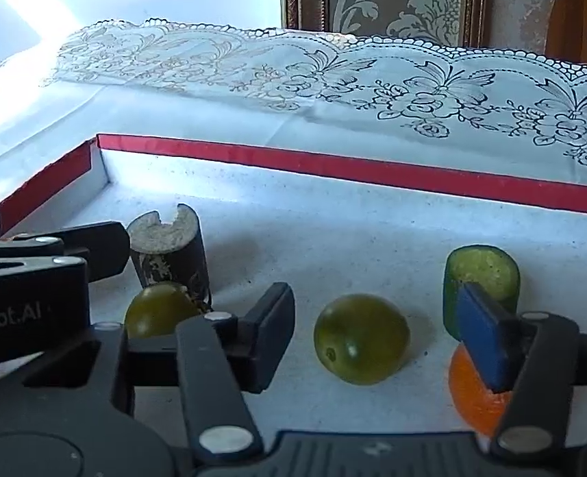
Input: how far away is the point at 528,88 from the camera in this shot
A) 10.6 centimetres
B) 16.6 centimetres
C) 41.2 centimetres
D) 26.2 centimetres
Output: C
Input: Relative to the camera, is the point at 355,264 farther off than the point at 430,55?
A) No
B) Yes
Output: A
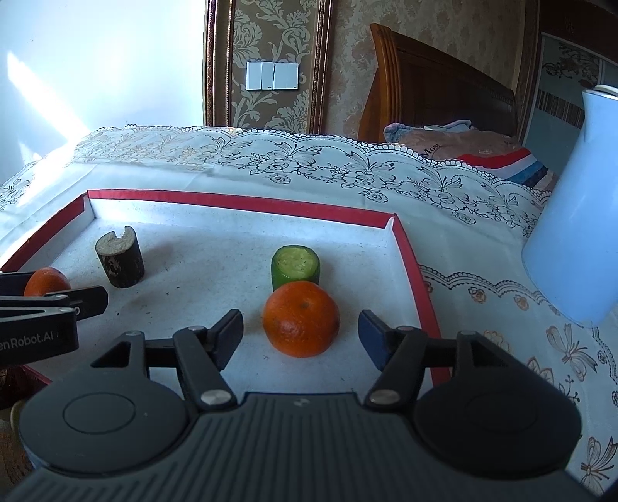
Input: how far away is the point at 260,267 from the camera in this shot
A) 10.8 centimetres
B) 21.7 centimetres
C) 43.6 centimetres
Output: B
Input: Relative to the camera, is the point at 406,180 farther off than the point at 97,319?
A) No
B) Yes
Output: B
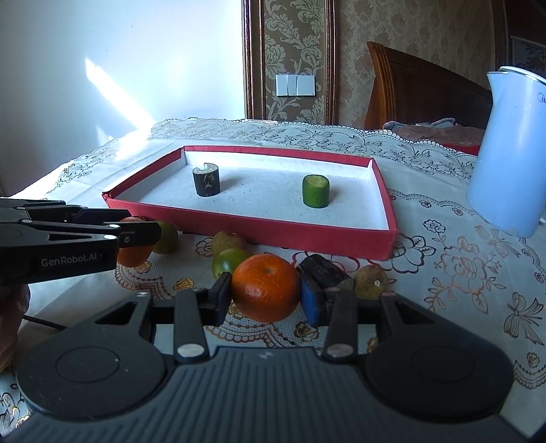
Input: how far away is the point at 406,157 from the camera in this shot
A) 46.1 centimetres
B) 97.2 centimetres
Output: A
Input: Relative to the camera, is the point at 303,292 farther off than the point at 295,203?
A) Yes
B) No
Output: B
